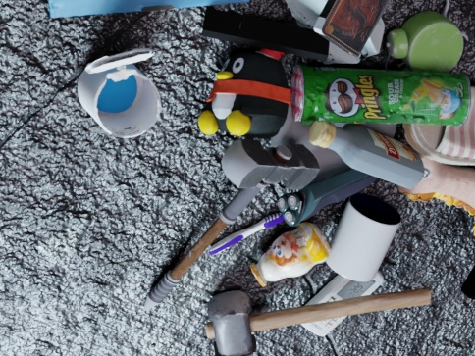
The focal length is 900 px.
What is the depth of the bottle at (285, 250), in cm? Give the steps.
Opposite edges: (255, 279), (324, 235)
True size: about 11.3 cm
Apparent size = sqrt((324 - 255)^2 + (279 - 235)^2) = 82 px
Distance = focal length * true size / apparent size = 900 * 11.3 / 82 = 124.0 cm
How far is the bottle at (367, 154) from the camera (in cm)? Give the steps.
Opposite edges: (310, 127), (425, 175)
True size: about 16.5 cm
Apparent size = sqrt((425 - 310)^2 + (175 - 127)^2) = 125 px
Distance = focal length * true size / apparent size = 900 * 16.5 / 125 = 118.8 cm
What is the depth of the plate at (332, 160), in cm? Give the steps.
Opposite edges: (286, 117), (392, 136)
True size: about 14.4 cm
Apparent size = sqrt((392 - 286)^2 + (136 - 117)^2) = 108 px
Distance = focal length * true size / apparent size = 900 * 14.4 / 108 = 120.0 cm
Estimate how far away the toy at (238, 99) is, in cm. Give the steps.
Opposite edges: (199, 113), (288, 113)
True size: about 10.7 cm
Apparent size = 288 - 199 = 89 px
Distance = focal length * true size / apparent size = 900 * 10.7 / 89 = 108.2 cm
